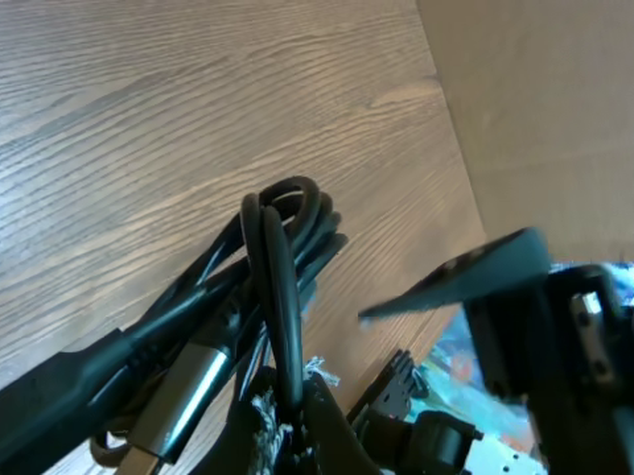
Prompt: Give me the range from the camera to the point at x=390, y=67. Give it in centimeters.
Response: 74.3 cm

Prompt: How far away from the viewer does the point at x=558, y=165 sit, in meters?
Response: 0.819 m

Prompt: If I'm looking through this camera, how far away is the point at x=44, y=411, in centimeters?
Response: 9.9 cm

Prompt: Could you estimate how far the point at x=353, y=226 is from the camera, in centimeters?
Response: 63.6 cm

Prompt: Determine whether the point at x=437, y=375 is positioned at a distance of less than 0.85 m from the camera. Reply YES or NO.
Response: NO

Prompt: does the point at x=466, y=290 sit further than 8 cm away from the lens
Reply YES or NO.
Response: YES

